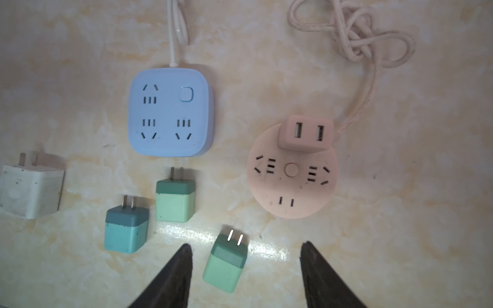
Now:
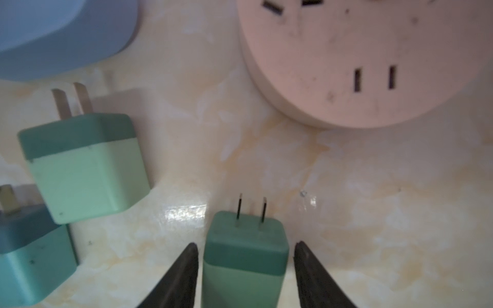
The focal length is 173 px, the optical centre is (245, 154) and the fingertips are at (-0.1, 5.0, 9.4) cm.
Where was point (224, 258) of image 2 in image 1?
[219, 254]
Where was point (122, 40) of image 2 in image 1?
[202, 151]
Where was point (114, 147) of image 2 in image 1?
[189, 196]
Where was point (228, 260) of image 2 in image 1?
[220, 255]
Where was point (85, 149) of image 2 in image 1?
[180, 195]
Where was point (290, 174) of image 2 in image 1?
[256, 225]
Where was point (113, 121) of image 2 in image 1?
[191, 186]
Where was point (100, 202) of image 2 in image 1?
[178, 216]
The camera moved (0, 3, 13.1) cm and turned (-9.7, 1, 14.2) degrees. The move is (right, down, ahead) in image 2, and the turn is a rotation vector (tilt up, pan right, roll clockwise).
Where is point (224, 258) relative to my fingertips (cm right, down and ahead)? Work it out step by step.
Match in image 1: (219, 254)
Lens distortion: small, but non-square pixels can throw off triangulation
Depth ≈ 8.1 cm
Right of the camera ≈ -1.0 cm
Down from the camera ≈ 4.6 cm
From the fingertips = (right, down, depth) - fingertips = (-1.0, 4.6, 8.1) - (-0.1, 5.0, 9.4) = (-0.9, -0.4, -1.3) cm
If I closed now, would that point be between the fingertips? maybe
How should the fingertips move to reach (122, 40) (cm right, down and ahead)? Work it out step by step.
Match in image 1: (202, 151)
Lens distortion: small
Without the rotation = (202, 151) rotated by (9.7, -1, -14.2) degrees = (195, 133)
Parallax in y = 133 - 40 = 93 px
Pixels from centre = 133 - 154 = -21 px
Depth = (focal length · move down - pixels from centre · move ahead) / parallax = (173 · 3 - (-21) · 13.1) / 93 = (519 - (-275.1)) / 93 = 794.1 / 93 = 8.5 cm
Right of the camera ≈ -6.1 cm
Down from the camera ≈ -5.3 cm
From the fingertips = (right, down, depth) - fingertips = (-6.1, -5.3, 8.5) - (-0.1, 5.0, 9.4) = (-6.0, -10.3, -0.9) cm
If I closed now, would that point be between the fingertips? no
